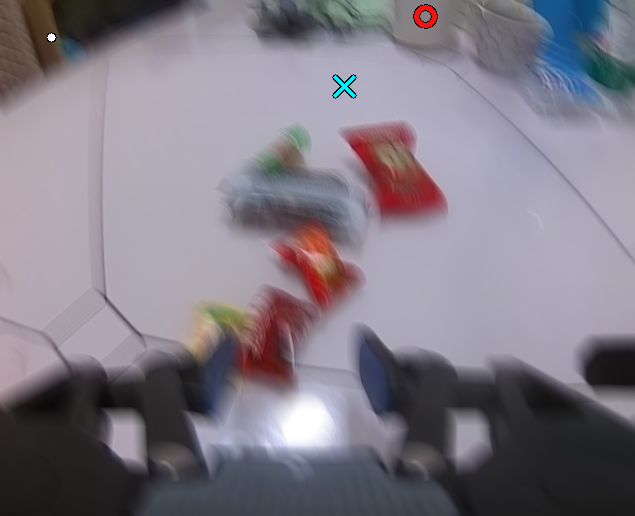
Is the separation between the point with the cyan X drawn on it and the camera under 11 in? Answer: no
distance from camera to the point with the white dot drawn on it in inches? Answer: 27.6 in
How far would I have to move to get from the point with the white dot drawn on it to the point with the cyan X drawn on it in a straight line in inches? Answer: 29.8 in
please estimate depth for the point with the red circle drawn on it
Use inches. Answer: 15.6 in
